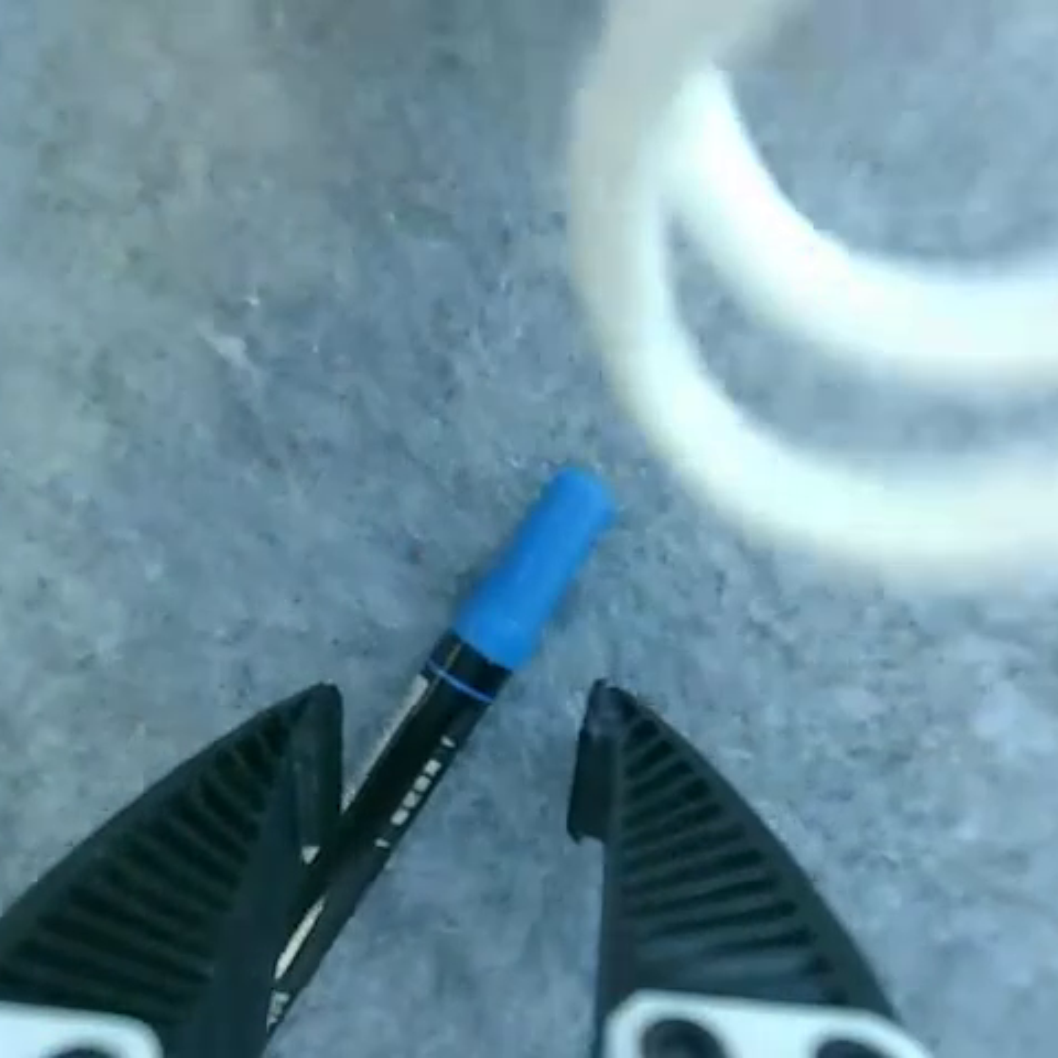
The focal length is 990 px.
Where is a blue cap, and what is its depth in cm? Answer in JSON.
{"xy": [505, 598], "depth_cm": 12.4}
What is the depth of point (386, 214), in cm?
14.0
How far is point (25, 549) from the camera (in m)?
0.15
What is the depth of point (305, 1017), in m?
0.13
